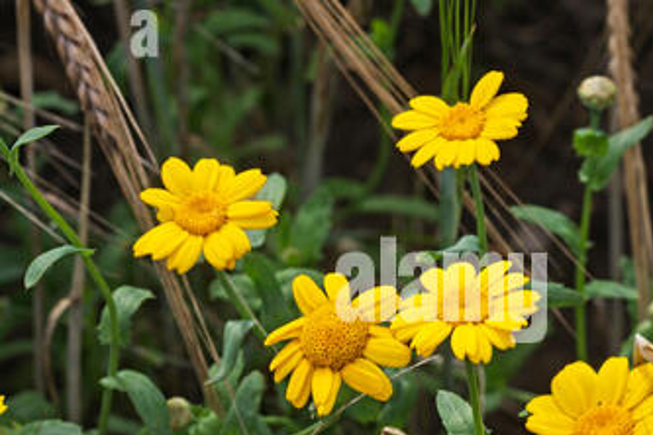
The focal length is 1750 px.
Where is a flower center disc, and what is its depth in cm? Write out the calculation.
Location: (332, 339)
Opposite edges: (301, 336), (365, 341)
Span in the image = sqrt((365 - 301)^2 + (341 - 336)^2) = 64 px
Real span: about 1.6 cm
Distance from the camera = focal length * real span / span in the image = 1750 * 1.6 / 64 = 43.8 cm
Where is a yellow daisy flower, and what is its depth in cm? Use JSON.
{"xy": [601, 422], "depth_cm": 43.8}
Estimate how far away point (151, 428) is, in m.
0.50
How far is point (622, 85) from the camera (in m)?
0.52
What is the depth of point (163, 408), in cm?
49.9
